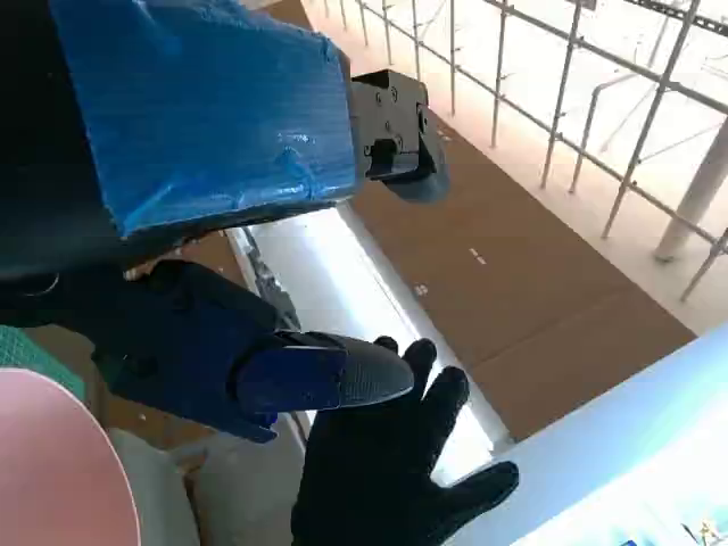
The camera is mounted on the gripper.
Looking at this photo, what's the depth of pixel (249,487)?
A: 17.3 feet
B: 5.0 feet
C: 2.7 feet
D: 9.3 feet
B
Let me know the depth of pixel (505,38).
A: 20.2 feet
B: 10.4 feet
B
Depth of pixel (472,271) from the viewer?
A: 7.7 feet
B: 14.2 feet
A
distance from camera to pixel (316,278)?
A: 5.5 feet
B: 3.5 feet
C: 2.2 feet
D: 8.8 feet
D
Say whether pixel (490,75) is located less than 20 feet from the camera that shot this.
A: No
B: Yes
B
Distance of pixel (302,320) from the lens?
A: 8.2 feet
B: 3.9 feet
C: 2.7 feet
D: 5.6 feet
A
